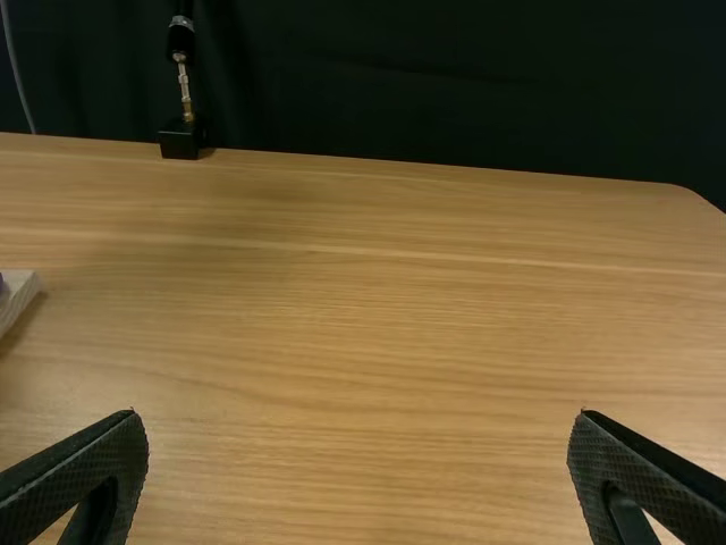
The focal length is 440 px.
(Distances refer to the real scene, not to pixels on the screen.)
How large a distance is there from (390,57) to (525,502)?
596mm

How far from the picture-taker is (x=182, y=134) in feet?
1.794

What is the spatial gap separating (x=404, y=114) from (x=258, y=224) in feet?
1.149

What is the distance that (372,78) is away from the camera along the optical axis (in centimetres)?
65.4

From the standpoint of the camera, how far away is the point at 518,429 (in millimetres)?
271

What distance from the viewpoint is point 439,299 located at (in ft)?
1.210

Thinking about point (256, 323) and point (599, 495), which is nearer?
point (599, 495)

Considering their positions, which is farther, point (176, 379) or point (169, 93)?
point (169, 93)

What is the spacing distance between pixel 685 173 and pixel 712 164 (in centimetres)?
3.8

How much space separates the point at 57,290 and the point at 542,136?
0.666 m

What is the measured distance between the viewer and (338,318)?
341mm

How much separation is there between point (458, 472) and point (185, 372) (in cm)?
18.0

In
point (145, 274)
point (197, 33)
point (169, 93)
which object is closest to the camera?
point (145, 274)

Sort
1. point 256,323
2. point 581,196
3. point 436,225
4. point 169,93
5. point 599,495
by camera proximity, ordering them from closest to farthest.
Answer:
point 599,495, point 256,323, point 436,225, point 581,196, point 169,93

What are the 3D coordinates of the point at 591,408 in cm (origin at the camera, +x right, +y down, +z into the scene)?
(15.5, 8.8, 28.8)

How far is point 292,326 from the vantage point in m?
0.330

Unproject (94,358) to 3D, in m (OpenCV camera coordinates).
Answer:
(-0.174, 0.056, 0.291)

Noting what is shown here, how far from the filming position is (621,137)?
26.58 inches

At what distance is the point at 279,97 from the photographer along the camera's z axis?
675mm

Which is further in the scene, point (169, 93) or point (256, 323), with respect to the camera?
point (169, 93)

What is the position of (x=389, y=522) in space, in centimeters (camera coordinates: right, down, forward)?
(1.7, 12.5, 22.1)

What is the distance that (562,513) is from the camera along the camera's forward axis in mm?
230

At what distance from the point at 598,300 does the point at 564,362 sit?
97mm
